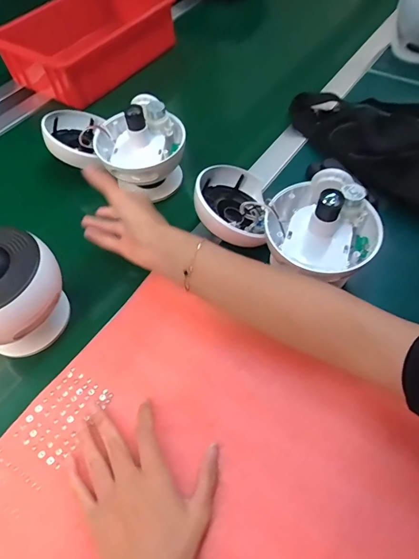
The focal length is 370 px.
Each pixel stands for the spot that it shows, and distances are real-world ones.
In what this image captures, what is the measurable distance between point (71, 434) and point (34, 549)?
0.087m

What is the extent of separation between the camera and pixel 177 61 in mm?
1424

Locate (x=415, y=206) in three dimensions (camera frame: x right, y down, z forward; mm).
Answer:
(258, -91, 463)

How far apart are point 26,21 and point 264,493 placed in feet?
2.721

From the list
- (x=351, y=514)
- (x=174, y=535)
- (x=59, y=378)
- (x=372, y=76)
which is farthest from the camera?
(x=372, y=76)

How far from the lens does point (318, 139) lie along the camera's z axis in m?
0.556

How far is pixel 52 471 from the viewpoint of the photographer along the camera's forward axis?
1.071ft

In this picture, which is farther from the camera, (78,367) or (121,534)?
(78,367)

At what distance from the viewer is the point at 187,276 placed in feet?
1.159

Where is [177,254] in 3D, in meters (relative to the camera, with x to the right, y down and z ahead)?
(-0.030, -0.023, 0.351)

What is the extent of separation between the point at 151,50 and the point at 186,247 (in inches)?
20.14

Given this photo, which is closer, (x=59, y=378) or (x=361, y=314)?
(x=361, y=314)

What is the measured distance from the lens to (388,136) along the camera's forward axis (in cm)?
49.8

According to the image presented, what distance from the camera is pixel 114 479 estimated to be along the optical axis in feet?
1.000

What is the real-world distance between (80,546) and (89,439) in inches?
3.12

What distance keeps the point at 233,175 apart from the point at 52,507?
40.5 centimetres

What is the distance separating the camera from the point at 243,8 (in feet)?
3.916

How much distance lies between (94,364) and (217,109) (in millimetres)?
1662

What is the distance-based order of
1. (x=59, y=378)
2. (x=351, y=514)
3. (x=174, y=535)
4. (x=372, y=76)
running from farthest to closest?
1. (x=372, y=76)
2. (x=59, y=378)
3. (x=351, y=514)
4. (x=174, y=535)

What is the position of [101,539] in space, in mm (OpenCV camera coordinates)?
(-82, 197, 280)

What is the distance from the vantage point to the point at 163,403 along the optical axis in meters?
0.352

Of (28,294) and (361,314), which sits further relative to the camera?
(28,294)

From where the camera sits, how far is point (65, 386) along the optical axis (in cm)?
36.8
